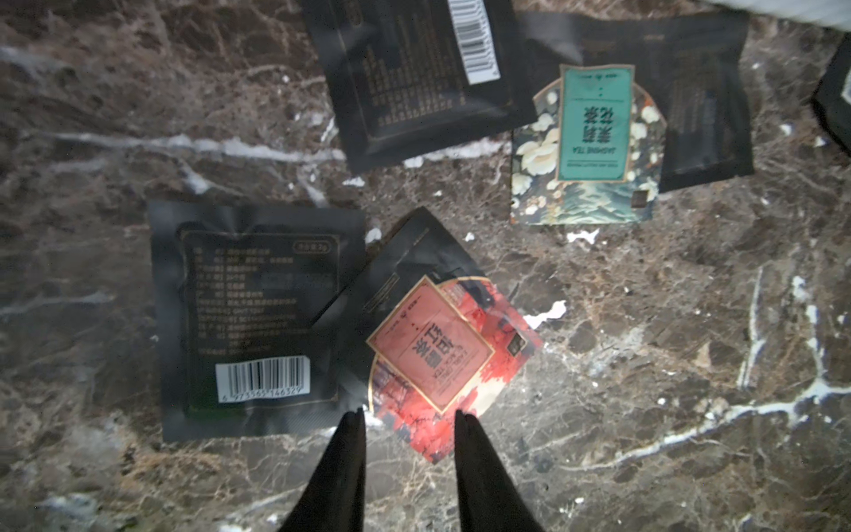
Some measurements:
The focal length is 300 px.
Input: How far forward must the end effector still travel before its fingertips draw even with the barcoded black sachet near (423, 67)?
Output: Around 8.2 centimetres forward.
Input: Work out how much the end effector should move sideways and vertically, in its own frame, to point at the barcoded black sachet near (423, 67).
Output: It's 0.2 centimetres right and 9.8 centimetres up in the gripper's frame.
